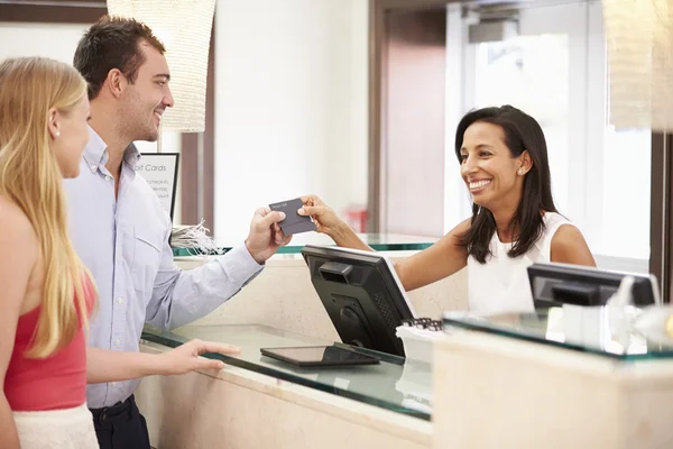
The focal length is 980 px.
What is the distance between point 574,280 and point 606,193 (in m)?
3.24

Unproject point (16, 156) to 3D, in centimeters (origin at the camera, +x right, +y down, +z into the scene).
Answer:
(-55, -12, 169)

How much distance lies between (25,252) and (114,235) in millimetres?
718

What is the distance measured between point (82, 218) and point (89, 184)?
0.08 meters

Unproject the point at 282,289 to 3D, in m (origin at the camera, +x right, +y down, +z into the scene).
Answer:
(-0.16, 0.19, 2.90)

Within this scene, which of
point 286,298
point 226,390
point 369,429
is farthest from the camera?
point 286,298

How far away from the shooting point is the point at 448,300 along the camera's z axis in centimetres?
336

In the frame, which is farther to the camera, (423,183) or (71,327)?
(423,183)

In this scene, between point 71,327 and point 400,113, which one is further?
point 400,113

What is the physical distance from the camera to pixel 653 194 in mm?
4066

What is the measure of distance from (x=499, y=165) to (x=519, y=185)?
0.09 m

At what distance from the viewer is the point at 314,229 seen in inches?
106

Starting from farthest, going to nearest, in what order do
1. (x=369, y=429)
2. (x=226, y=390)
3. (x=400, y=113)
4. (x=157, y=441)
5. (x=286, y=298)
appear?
(x=400, y=113)
(x=286, y=298)
(x=157, y=441)
(x=226, y=390)
(x=369, y=429)

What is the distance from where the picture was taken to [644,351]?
4.03ft

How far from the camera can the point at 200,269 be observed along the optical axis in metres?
2.62

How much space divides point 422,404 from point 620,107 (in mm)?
816

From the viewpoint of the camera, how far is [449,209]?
5480 millimetres

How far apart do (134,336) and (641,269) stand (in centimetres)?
293

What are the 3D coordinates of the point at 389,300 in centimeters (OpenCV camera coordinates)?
(12, 18, 229)

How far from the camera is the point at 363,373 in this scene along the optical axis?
1.90 metres

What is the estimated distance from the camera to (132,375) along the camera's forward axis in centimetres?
213

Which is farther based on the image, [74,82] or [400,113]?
[400,113]

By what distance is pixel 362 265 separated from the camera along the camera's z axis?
2.31 meters
